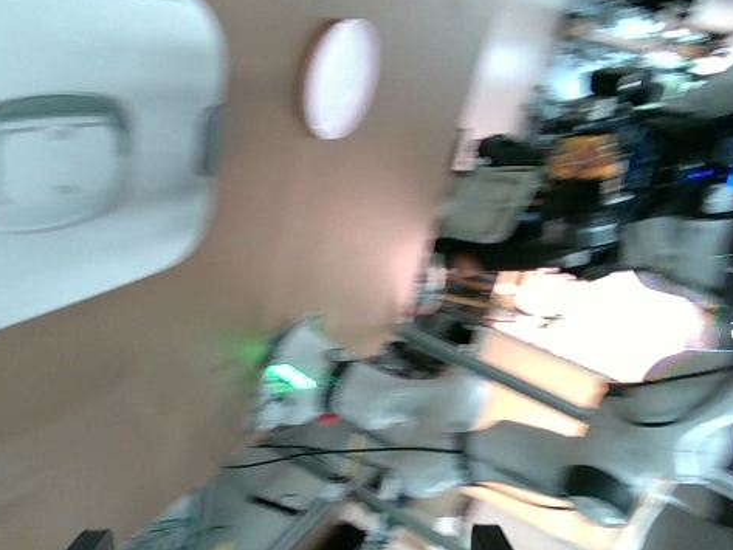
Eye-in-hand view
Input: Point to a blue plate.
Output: Not found
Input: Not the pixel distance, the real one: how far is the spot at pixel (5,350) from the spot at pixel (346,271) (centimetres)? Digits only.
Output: 79
